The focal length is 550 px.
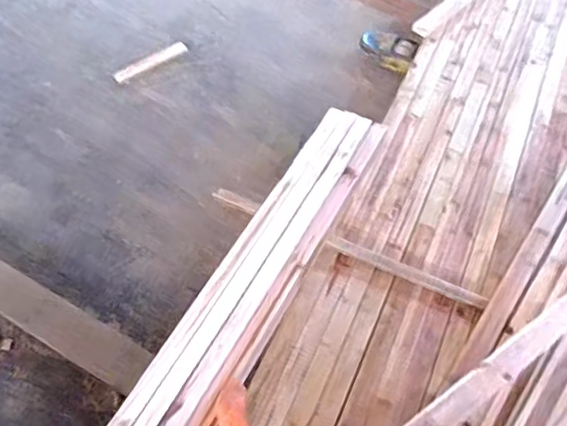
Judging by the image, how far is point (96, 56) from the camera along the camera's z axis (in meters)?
2.025

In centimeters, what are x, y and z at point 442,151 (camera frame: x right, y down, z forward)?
(37.3, -14.5, 129.4)

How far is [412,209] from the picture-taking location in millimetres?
1202

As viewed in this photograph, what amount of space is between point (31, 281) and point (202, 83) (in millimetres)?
863

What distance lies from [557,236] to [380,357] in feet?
1.461

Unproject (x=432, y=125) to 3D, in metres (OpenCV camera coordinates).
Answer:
(0.361, -0.211, 1.336)

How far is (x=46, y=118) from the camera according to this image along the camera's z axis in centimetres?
184.5

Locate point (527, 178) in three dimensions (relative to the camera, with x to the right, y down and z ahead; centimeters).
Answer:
(54.9, -7.7, 124.4)

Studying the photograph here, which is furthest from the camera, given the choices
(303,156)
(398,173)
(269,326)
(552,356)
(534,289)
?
(398,173)

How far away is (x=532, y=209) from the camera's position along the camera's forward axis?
119.2 cm

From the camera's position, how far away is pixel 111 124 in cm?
185.4

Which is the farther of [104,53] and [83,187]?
[104,53]

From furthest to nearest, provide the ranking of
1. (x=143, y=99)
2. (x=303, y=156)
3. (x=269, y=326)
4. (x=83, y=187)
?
(x=143, y=99) > (x=83, y=187) > (x=303, y=156) > (x=269, y=326)

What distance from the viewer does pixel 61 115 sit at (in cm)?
185.9

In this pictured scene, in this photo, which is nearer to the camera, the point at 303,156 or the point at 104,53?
the point at 303,156

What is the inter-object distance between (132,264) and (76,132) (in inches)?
22.57

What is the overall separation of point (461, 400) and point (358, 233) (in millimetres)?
446

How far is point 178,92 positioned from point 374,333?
3.948ft

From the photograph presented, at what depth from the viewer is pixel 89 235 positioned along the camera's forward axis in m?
1.589

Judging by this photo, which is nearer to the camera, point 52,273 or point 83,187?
point 52,273

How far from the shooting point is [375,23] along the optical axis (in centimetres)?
207.7

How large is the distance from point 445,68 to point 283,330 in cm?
84.6

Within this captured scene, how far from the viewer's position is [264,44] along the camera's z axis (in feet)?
6.712
